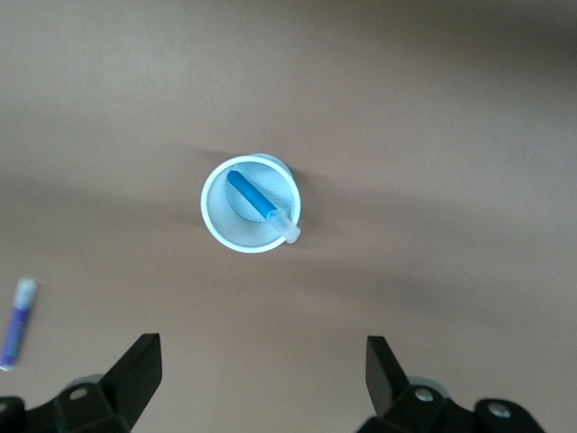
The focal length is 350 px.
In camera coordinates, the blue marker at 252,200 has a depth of 380 mm.
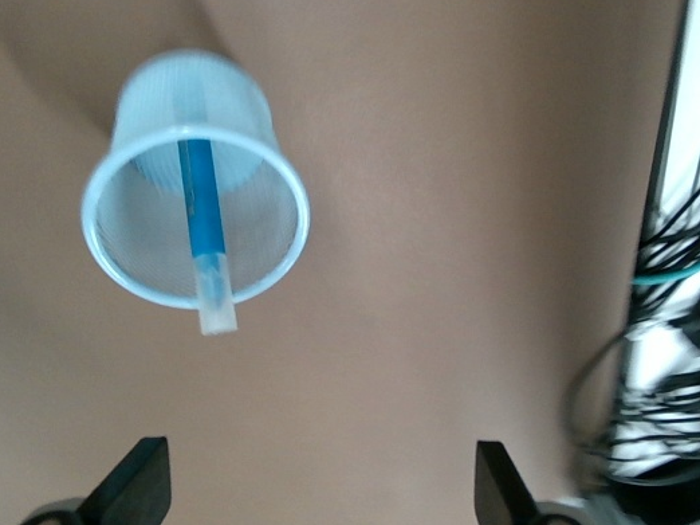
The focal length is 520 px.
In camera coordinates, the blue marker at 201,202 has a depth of 239 mm.
